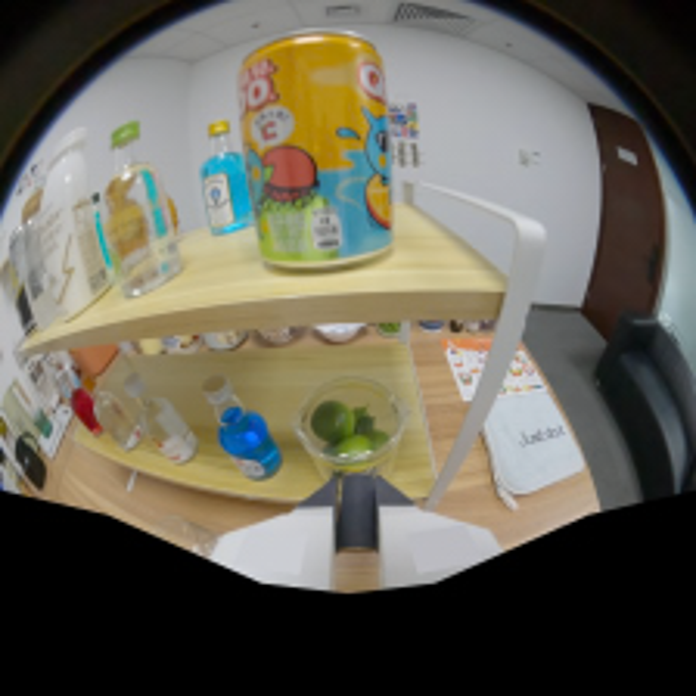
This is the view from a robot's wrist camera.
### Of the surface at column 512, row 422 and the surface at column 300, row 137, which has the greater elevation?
the surface at column 300, row 137

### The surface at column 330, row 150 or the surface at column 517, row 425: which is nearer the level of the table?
the surface at column 517, row 425

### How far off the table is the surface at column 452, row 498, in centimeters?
0.0 centimetres

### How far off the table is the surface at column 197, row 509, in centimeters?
0.0 centimetres

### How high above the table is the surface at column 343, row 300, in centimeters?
32.7 centimetres

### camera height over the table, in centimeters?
36.5 centimetres

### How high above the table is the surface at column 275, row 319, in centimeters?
32.2 centimetres

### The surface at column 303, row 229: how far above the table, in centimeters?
34.7 centimetres

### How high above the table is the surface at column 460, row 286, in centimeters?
33.0 centimetres

